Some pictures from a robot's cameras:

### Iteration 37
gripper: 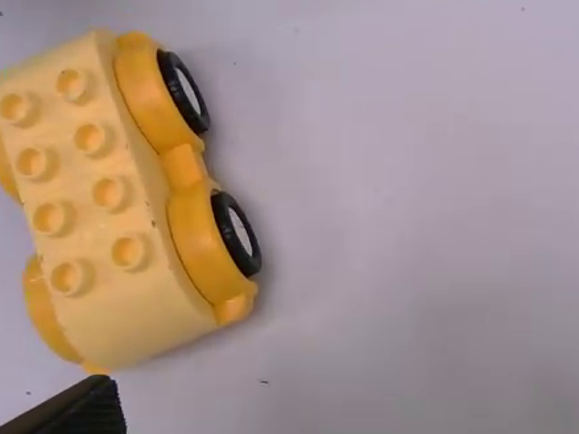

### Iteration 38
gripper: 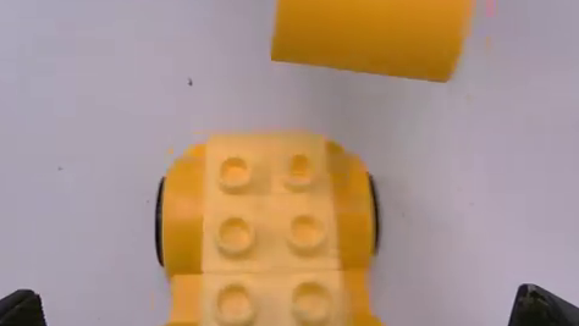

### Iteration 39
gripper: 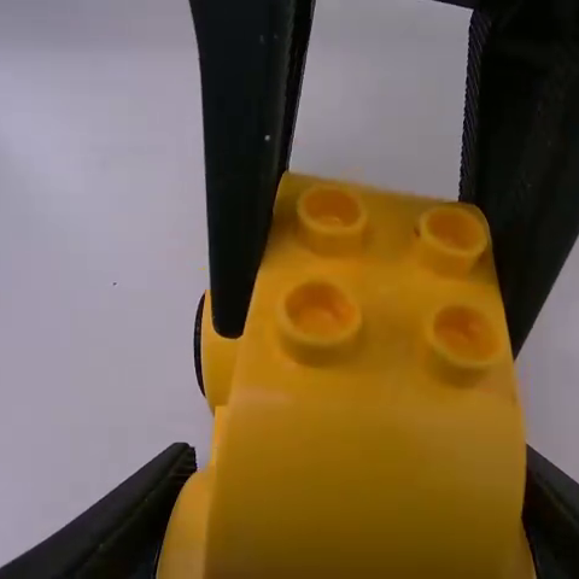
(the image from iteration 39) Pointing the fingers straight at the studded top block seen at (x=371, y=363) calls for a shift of 0 cm to the right and 4 cm up.
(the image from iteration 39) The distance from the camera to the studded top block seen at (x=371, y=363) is 5 cm.
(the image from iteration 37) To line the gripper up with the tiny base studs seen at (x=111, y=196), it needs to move 7 cm to the left.
